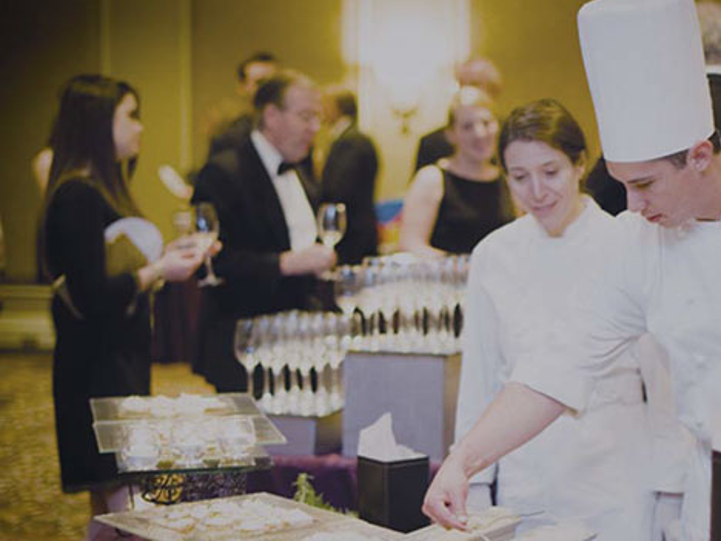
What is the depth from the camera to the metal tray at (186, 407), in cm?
249.4
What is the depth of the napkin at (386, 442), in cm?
207.0
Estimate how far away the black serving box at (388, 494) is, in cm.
202.1
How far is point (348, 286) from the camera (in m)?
3.285
